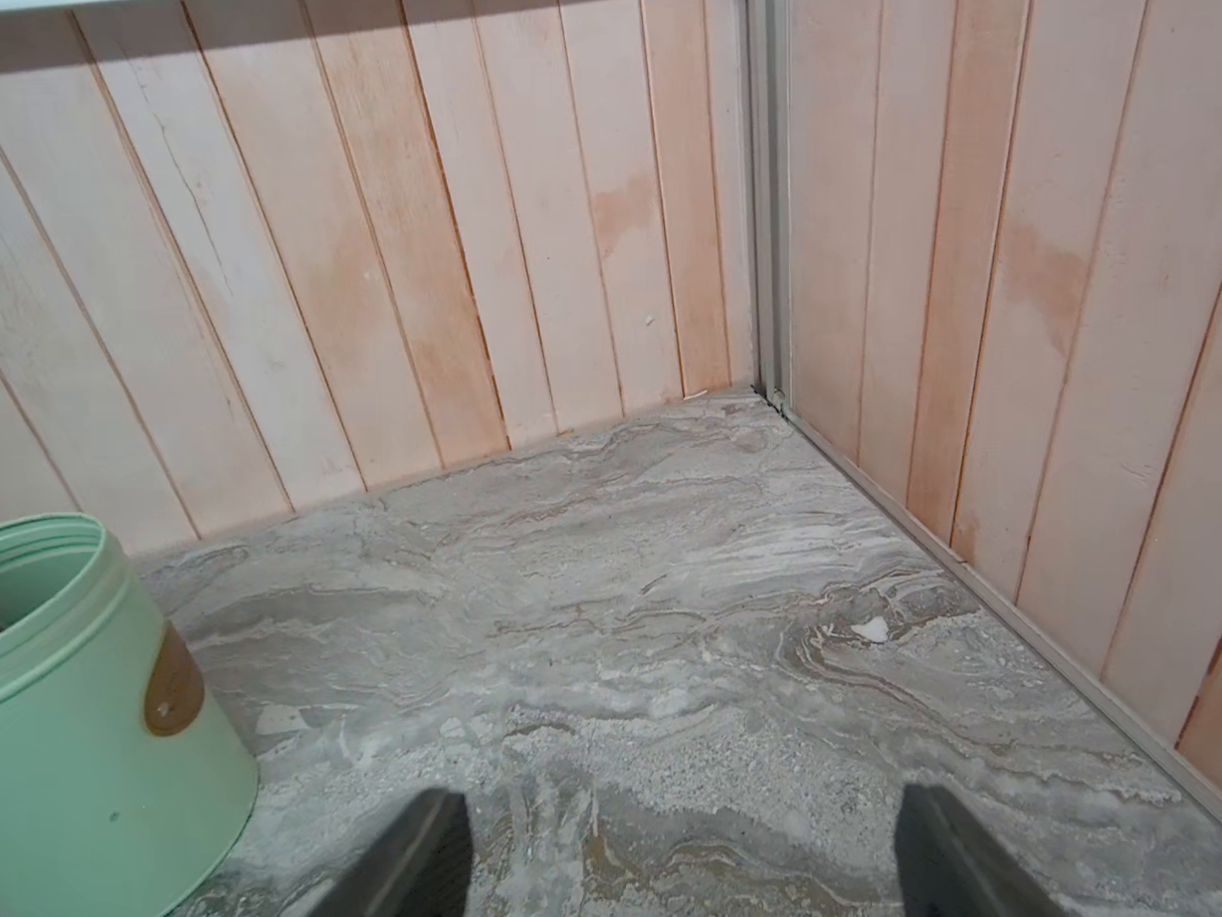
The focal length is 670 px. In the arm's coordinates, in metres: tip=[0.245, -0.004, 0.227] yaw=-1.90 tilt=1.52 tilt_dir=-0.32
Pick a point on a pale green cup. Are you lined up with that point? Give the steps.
Pale green cup: pixel (28, 742)
Spot straight below the gripper: below the picture
Error right in the picture ≈ -0.267 m
Error up in the picture ≈ 0.107 m
Picture right, in the arm's axes = (cos(yaw), sin(yaw)) = (cos(-1.90), sin(-1.90)) = (-0.323, -0.946)
Picture up, in the arm's axes = (-sin(yaw), cos(yaw)) = (0.946, -0.323)
Move = error right · picture right + error up · picture up = -0.267 · (-0.323, -0.946) + 0.107 · (0.946, -0.323) = (0.187, 0.218) m
Target = tip + move = (0.245, -0.004) + (0.187, 0.218) = (0.432, 0.214) m
Distance to move = √(0.187² + 0.218²) = 0.287 m
Lined up (within 0.02 m)? 0.287 ≥ 0.02, so no
